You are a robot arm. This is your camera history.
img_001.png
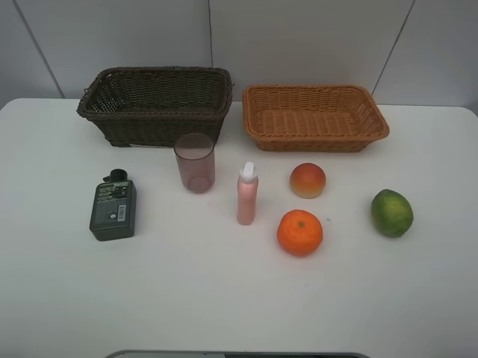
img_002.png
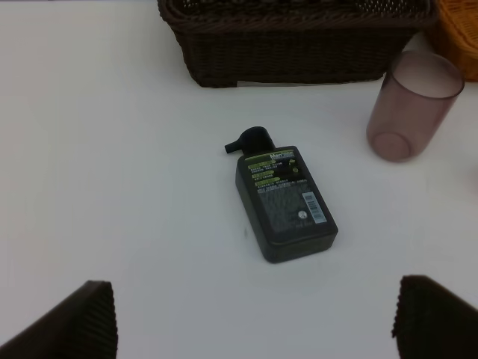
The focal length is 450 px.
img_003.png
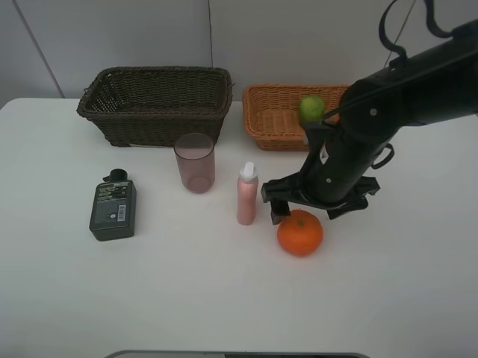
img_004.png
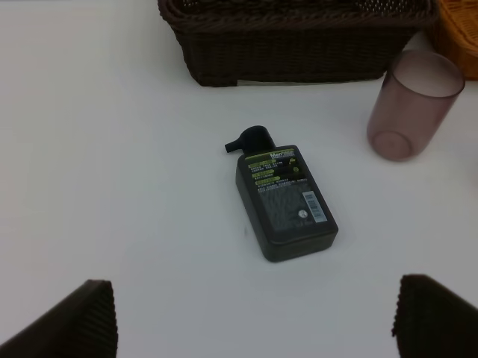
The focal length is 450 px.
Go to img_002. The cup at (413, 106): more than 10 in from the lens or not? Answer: Yes.
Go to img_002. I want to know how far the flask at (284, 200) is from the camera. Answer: Approx. 16 in.
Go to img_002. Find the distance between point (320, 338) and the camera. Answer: Approx. 14 in.
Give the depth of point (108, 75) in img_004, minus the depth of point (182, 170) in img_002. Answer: 3 in.
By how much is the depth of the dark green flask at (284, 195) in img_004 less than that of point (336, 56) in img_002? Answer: 4 in.
